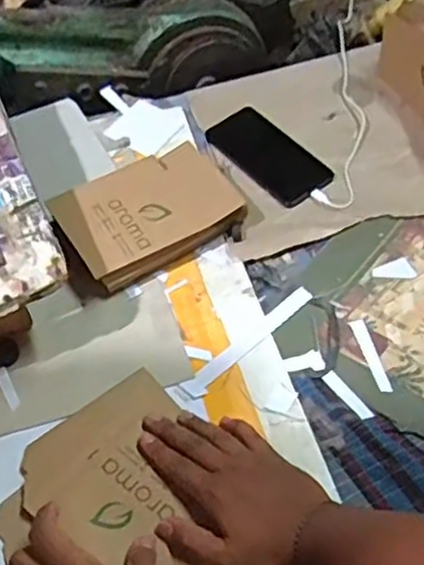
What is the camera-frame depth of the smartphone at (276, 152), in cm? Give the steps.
Edge pixels: (223, 120), (311, 196)
Physical span parallel to the image plane ≈ 14.6 cm
Span in pixels = √((311 - 223)² + (196 - 120)²) = 116 px
Focal length ≈ 680 px
Depth = focal length · physical span / span in pixels = 680 · 14.6 / 116 = 85.6 cm
